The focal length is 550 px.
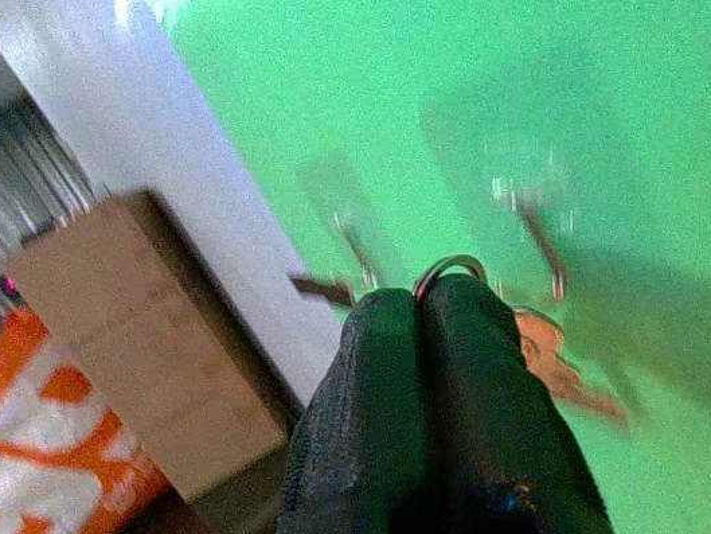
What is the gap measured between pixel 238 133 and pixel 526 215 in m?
0.18

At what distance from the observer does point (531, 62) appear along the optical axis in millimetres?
88

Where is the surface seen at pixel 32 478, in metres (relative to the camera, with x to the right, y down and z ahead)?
(-0.432, 0.282, 0.748)

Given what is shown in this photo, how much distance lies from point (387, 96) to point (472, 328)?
0.227 ft

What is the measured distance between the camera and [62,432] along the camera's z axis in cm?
75.5

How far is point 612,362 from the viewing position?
0.11 m

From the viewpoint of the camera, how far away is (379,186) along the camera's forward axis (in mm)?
159

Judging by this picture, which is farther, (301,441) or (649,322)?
(649,322)

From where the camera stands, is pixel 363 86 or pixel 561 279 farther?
pixel 363 86

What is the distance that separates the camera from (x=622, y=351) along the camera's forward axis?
0.343 ft

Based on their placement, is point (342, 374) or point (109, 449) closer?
point (342, 374)

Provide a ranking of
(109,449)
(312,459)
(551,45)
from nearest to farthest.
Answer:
(312,459)
(551,45)
(109,449)

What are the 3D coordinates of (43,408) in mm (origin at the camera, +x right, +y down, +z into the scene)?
(-420, 190, 749)

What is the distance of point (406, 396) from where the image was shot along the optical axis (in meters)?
0.07

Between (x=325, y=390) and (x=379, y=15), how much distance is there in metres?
0.08

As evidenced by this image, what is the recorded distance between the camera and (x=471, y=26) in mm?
94

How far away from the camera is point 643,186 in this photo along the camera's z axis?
0.08m

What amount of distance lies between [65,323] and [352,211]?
2.120 feet

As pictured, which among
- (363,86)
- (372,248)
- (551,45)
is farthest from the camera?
(372,248)

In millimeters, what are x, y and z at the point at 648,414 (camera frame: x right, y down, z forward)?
(59, 30, 108)

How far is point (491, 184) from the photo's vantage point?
111 mm

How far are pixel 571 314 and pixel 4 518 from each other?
0.87 meters

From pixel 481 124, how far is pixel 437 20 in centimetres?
2.1
